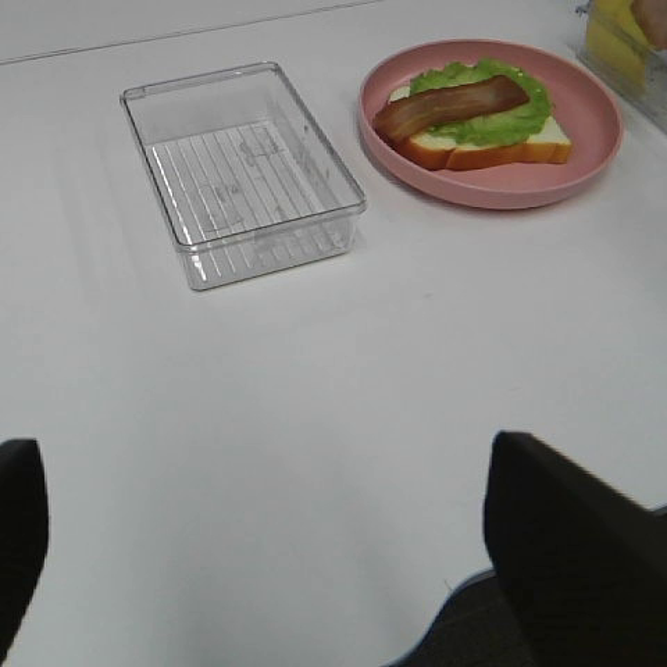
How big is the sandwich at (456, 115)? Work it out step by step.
Actual span ≈ 14.5 cm
Edges: (372, 121), (553, 109)
Apparent span = √((553 − 372)² + (121 − 109)²) = 181 px
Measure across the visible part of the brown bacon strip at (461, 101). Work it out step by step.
Actual span ≈ 12.3 cm
Edges: (374, 128), (516, 85)
Apparent span = √((516 − 374)² + (128 − 85)²) = 148 px
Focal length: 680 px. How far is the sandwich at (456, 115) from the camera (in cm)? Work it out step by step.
Depth = focal length × actual span / apparent span = 680 × 14.5 / 181 = 54.5 cm
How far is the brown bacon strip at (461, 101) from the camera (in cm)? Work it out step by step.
Depth = focal length × actual span / apparent span = 680 × 12.3 / 148 = 56.5 cm
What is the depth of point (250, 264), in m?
0.471
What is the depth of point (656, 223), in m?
0.518
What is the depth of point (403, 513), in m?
0.371
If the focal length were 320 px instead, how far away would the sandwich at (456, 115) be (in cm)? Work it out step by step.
Depth = focal length × actual span / apparent span = 320 × 14.5 / 181 = 25.6 cm
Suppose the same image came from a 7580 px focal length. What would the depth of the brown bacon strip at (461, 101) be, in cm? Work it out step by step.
Depth = focal length × actual span / apparent span = 7580 × 12.3 / 148 = 630.0 cm
